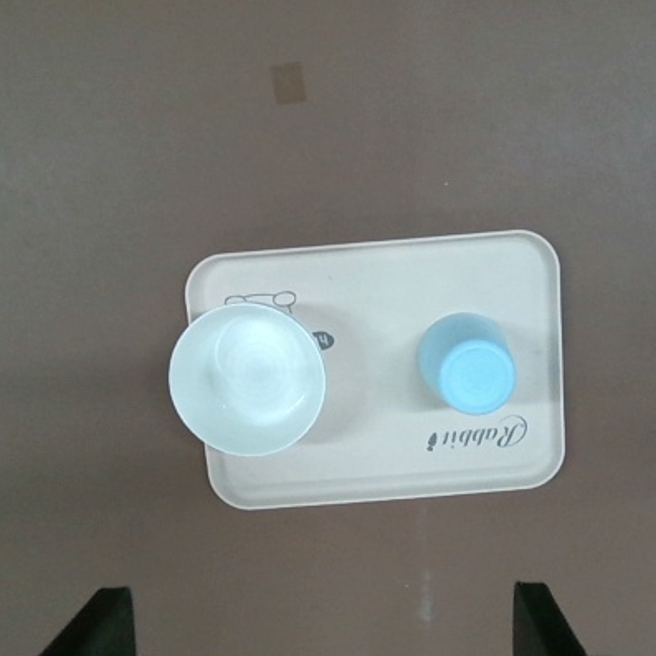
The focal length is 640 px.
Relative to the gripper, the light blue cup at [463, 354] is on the right.
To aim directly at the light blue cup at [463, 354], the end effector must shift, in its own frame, up.
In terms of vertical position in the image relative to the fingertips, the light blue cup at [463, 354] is further up.
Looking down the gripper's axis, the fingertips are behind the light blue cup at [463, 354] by 0.294 metres.
